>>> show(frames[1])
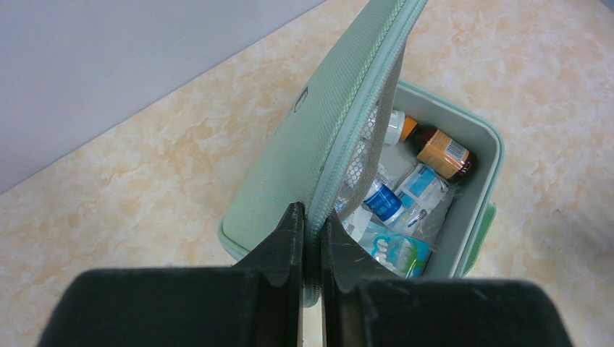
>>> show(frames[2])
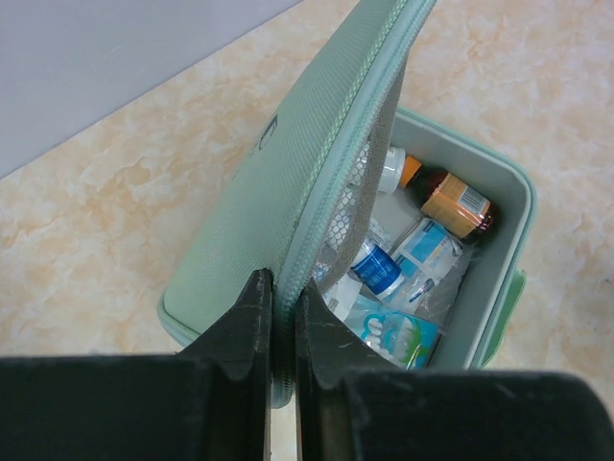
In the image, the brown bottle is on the right.
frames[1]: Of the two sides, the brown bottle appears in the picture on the right.
